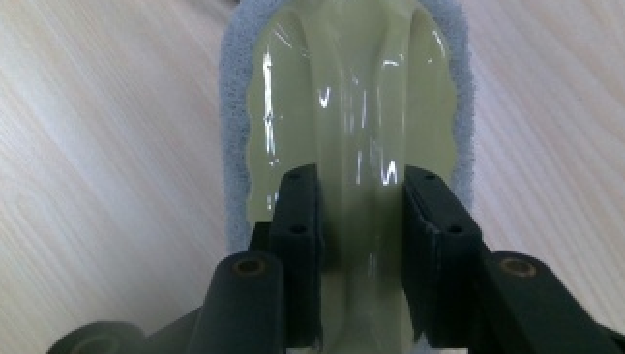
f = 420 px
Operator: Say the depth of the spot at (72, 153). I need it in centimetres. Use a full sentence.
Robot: The spot at (72, 153) appears at a camera distance of 22.3 cm.
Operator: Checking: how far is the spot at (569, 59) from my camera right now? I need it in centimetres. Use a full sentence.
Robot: From the lens, the spot at (569, 59) is about 21.2 cm away.
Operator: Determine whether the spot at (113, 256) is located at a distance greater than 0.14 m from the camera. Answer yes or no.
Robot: Yes
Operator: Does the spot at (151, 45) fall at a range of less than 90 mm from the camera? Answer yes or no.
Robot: No
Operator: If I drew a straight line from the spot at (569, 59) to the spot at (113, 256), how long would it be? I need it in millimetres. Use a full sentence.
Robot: As the crow flies, the spot at (569, 59) to the spot at (113, 256) is 265 mm.
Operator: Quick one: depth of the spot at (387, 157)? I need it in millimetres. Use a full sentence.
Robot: Along the camera's viewing axis, the spot at (387, 157) is 95 mm out.
